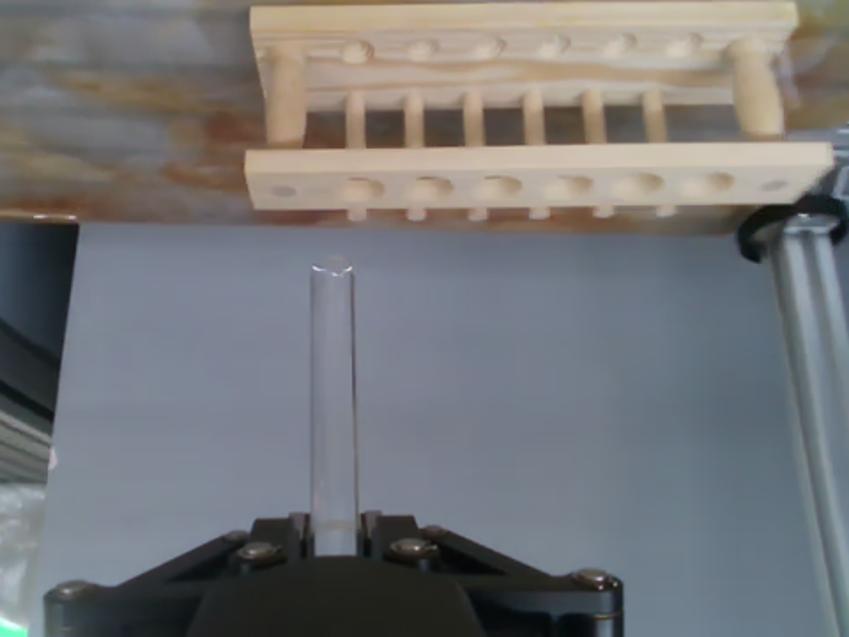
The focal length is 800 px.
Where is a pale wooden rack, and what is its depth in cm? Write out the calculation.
Position in the image: (409, 59)
Edges: (267, 115), (783, 107)
Apparent size = √((783 − 267)² + (115 − 107)²) = 516 px
True size ≈ 22.0 cm
Distance = focal length × true size ÷ apparent size = 800 × 22.0 ÷ 516 = 34.1 cm
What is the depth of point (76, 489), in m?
0.643
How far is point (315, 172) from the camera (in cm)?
32.8
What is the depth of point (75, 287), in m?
0.689
